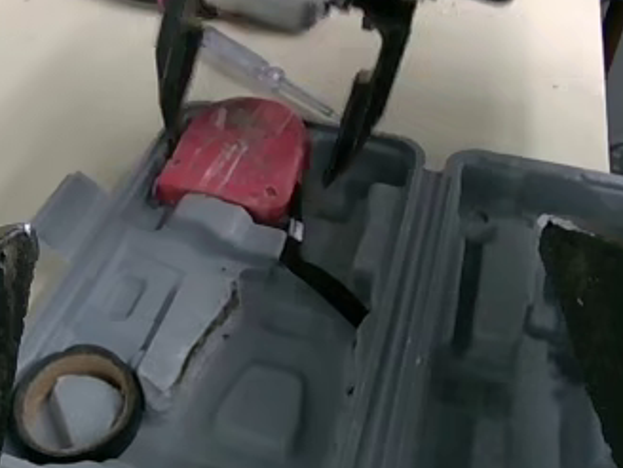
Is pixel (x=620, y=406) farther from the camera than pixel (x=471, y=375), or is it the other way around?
pixel (x=471, y=375)

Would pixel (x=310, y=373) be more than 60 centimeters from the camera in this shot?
nope

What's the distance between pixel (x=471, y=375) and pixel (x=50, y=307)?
15.0 centimeters

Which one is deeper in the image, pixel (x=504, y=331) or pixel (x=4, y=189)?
pixel (x=4, y=189)

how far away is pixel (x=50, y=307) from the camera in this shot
27.0 centimeters

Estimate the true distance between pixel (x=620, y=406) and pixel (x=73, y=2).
45.7 centimeters

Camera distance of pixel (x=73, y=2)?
46.9 centimeters

